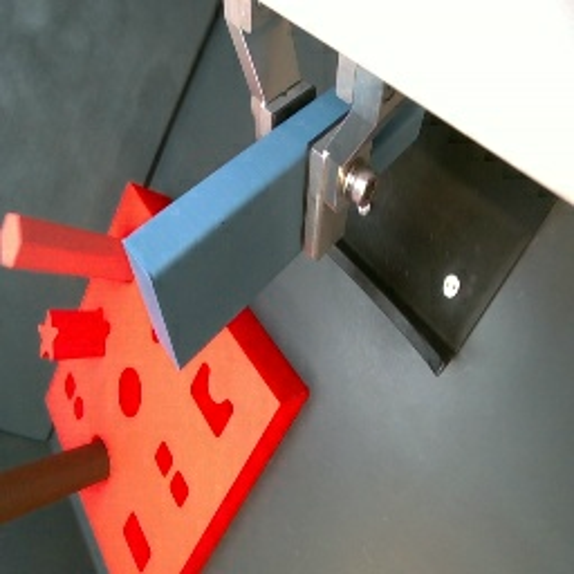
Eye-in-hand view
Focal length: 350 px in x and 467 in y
In camera coordinates, point x=449, y=164 has a depth of 23.8 cm.
Along the camera's viewing axis, point x=445, y=149 is 23.8 cm out.
The photo places point x=149, y=41 at a depth of 35.5 cm.
The extra depth of point x=290, y=467 over point x=413, y=202 is 4.8 cm.
